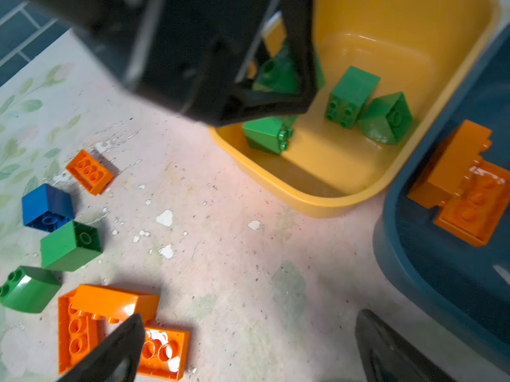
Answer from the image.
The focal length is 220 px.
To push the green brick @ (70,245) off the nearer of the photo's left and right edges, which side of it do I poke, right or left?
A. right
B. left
A.

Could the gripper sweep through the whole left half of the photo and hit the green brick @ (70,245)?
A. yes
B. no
A.

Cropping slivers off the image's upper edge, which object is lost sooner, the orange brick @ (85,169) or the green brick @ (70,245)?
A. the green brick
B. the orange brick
B.

